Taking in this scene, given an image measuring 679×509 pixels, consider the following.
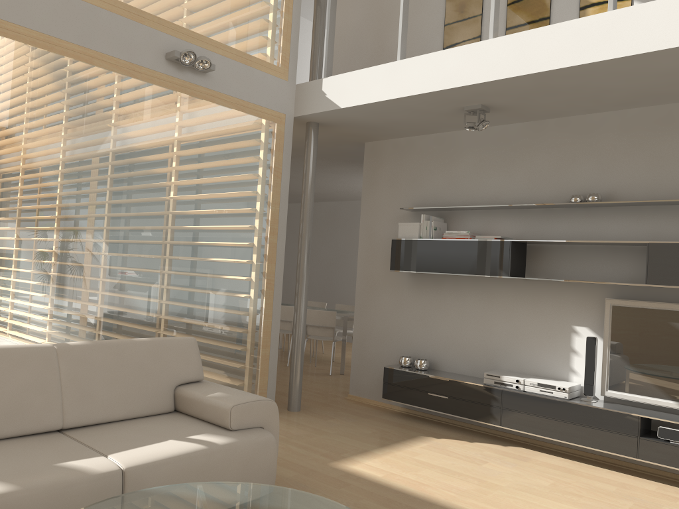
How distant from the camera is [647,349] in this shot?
4234 mm

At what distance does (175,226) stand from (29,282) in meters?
1.12

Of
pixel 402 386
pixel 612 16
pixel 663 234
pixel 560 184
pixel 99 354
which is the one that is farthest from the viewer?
pixel 402 386

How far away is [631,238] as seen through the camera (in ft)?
14.5

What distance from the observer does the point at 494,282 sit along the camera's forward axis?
515 cm

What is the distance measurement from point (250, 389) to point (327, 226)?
685 cm

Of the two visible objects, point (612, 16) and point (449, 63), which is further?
point (449, 63)

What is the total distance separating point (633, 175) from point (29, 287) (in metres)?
4.32

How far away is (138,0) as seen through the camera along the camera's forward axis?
4.20 metres

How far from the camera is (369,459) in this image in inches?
164

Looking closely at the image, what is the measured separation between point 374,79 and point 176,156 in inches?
66.7

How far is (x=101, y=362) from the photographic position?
3183mm

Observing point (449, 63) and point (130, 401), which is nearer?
point (130, 401)

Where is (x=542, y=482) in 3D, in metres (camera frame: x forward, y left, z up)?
(3.90, -1.34, -1.52)

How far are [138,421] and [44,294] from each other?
1170 millimetres

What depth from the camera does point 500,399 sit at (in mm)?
4725

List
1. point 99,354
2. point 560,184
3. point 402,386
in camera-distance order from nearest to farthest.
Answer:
point 99,354 → point 560,184 → point 402,386

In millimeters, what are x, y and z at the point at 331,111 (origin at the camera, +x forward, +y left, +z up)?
(5113, 66, 1242)

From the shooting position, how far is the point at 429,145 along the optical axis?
5693mm

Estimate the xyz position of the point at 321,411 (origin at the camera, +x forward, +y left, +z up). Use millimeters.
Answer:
(5508, 171, -1469)

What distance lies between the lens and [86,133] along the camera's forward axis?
3.95m

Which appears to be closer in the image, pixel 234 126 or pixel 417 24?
pixel 234 126

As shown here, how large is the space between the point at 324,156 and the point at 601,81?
3740 mm
